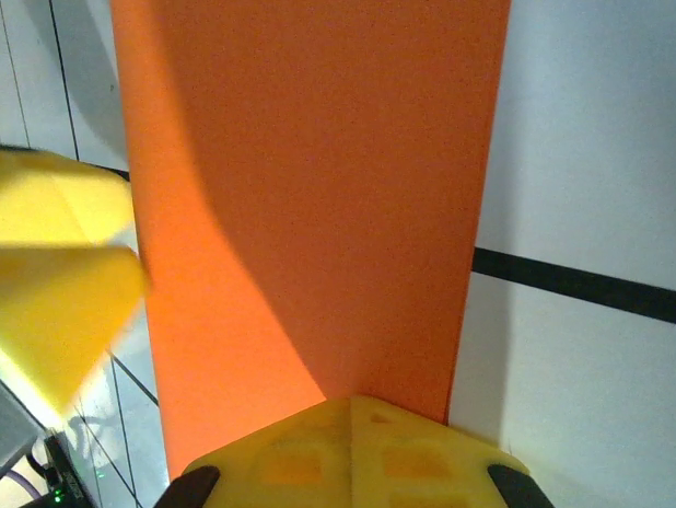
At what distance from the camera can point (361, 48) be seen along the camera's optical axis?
0.072 metres

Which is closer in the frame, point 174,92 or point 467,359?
point 467,359

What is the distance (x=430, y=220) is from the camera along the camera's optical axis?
0.070 meters

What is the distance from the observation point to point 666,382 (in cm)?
5.1

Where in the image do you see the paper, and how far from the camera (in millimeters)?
(307, 158), 86 millimeters

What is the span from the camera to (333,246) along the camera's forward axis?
3.41 inches

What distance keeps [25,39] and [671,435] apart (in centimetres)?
29.5

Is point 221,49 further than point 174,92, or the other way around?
point 174,92

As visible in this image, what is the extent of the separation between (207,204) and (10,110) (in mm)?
259

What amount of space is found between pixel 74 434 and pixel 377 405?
0.395 metres

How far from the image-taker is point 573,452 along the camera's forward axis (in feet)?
0.200

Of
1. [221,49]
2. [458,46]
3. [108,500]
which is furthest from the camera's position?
[108,500]

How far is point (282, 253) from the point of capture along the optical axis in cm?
9.8

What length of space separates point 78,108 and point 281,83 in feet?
0.474

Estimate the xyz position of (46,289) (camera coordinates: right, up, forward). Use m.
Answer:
(-0.059, -0.007, 0.087)

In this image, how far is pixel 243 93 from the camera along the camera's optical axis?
9.7 centimetres

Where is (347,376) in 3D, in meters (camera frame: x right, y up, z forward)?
(0.002, -0.026, 0.092)

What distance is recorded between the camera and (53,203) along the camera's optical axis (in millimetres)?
136
